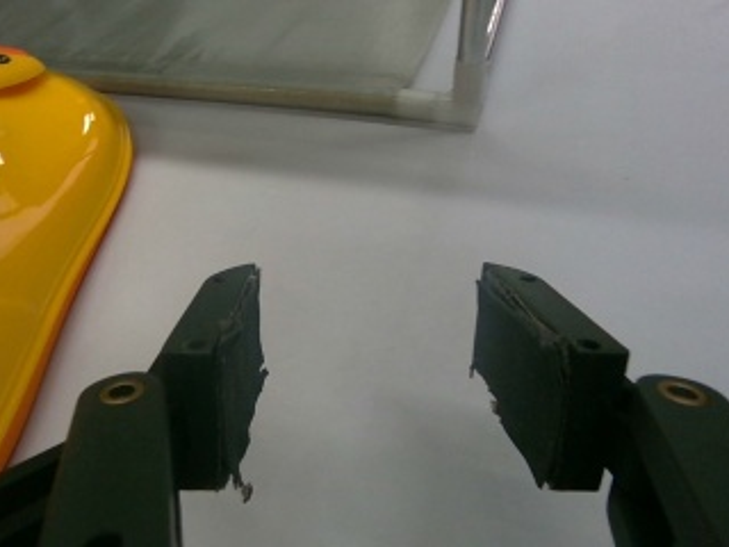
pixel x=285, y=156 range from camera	204 mm
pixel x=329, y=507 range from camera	120 mm
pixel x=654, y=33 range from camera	239 mm
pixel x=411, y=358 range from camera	144 mm
